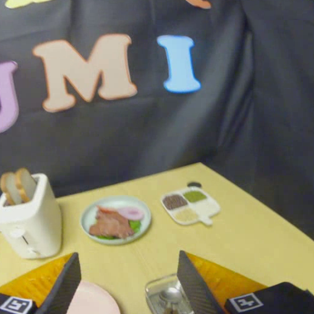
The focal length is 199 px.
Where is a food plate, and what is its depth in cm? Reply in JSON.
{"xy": [116, 220], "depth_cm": 51.8}
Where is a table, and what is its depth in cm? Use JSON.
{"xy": [262, 237], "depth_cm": 44.5}
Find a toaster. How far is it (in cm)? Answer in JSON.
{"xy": [31, 219], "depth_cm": 36.9}
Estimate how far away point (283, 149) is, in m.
0.689
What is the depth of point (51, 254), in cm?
42.9
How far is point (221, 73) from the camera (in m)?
0.681
